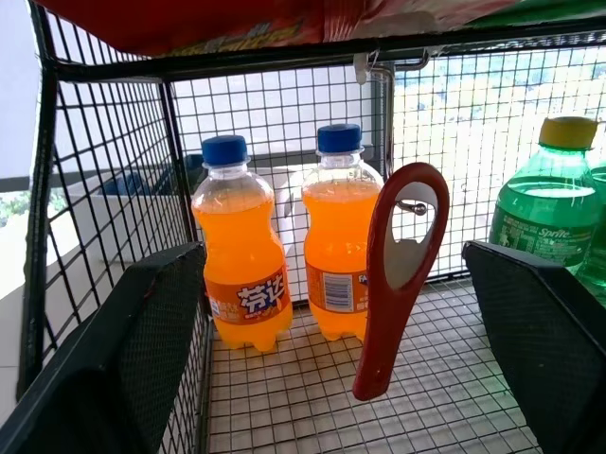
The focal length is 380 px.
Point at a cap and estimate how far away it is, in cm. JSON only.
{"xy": [573, 132], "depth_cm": 22.9}
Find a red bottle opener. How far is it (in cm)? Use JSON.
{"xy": [392, 267], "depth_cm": 13.4}
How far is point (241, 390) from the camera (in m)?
0.263
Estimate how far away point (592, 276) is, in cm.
27.6
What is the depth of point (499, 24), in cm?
12.2
